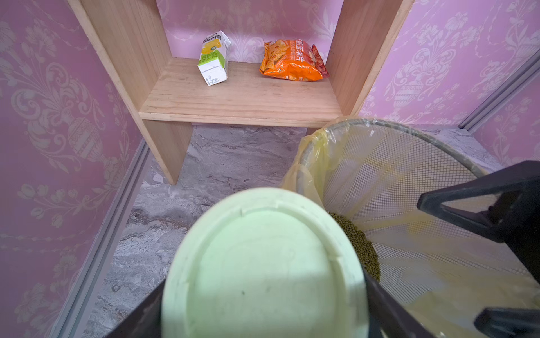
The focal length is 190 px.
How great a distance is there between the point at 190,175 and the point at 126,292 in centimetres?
26.2

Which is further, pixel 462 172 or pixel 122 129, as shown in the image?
pixel 122 129

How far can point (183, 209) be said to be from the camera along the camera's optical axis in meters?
0.459

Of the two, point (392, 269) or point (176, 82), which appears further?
point (176, 82)

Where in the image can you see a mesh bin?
[380, 122]

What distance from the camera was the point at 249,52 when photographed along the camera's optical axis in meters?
0.518

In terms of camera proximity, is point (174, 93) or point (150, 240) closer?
point (174, 93)

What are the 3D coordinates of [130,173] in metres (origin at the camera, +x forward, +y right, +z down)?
(0.551, -0.401, 0.019)

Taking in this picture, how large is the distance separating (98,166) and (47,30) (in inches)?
10.19

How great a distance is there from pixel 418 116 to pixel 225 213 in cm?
88.6

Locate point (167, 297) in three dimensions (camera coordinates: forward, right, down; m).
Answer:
(0.067, -0.036, 0.044)

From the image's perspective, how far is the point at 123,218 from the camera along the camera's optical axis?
449 mm

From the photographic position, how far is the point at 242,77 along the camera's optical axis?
1.374 feet

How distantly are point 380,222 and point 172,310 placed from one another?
1.231 ft

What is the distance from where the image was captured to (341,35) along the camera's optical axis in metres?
0.378

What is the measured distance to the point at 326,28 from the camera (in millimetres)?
483

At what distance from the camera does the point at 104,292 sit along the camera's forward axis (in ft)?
1.151

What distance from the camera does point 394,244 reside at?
0.330 metres
